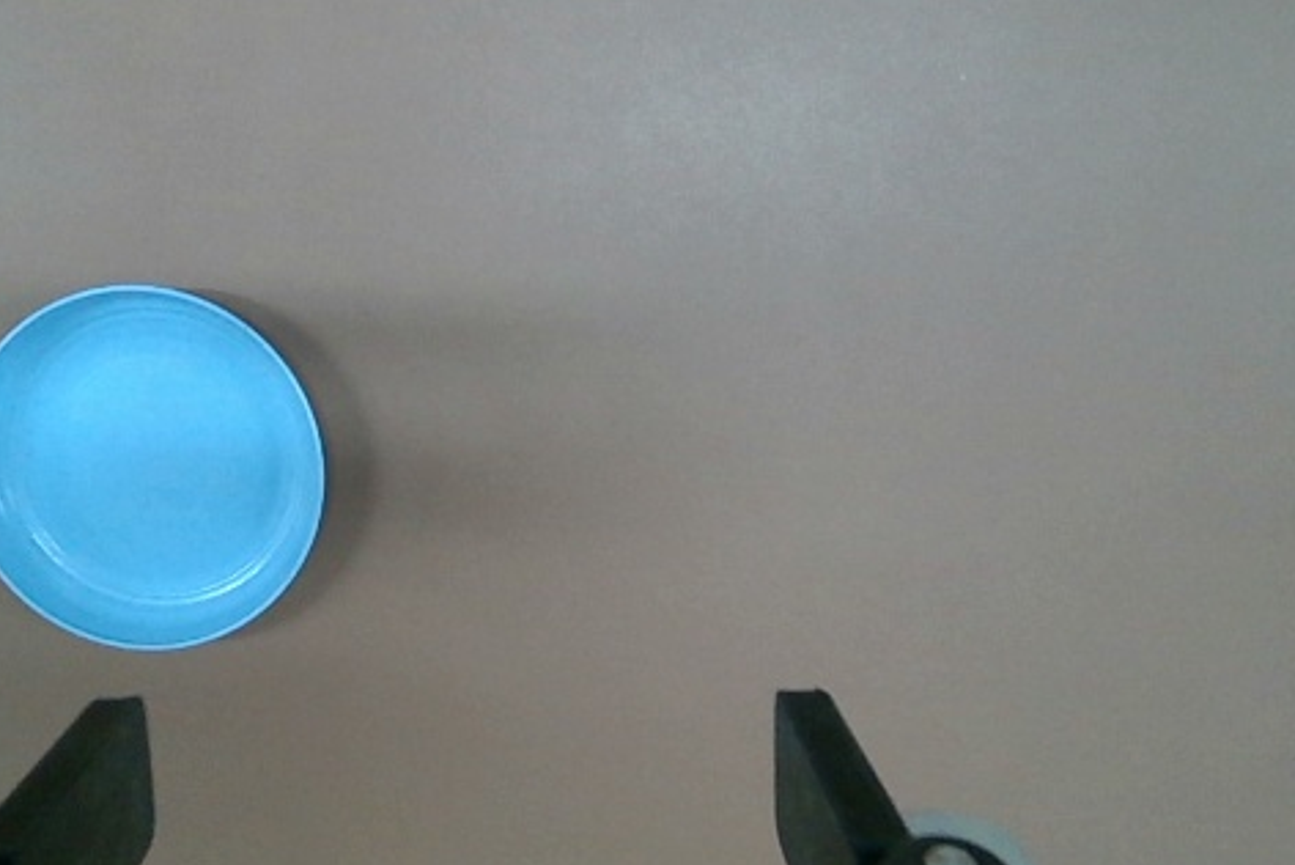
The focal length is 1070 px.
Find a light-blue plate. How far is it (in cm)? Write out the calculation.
Position in the image: (138, 437)
Edge pixels: (9, 336), (273, 600)
Apparent size = √((273 − 9)² + (600 − 336)²) = 373 px
Actual size ≈ 19.5 cm
Distance from the camera = focal length × actual size / apparent size = 1070 × 19.5 / 373 = 55.9 cm
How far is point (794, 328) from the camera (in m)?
0.558
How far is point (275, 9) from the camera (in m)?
0.548
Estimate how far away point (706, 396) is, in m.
0.565
